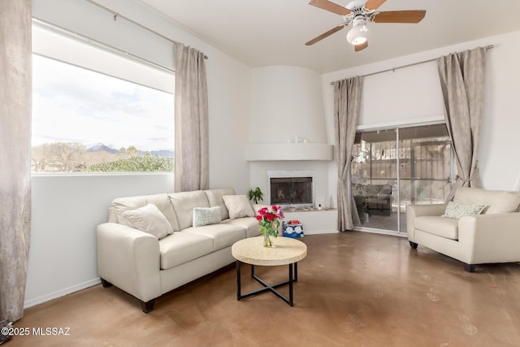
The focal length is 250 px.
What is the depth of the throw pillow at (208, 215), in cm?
316.0
